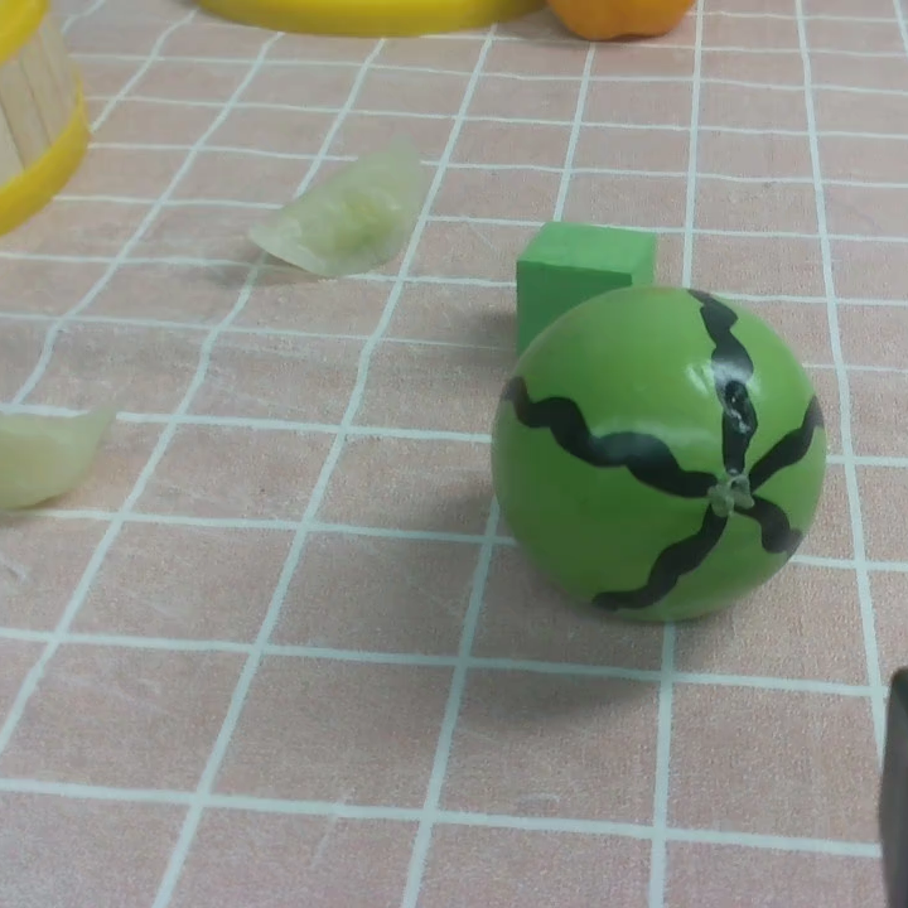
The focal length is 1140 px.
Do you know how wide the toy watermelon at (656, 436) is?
7.1cm.
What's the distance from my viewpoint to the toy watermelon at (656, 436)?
22.3cm.
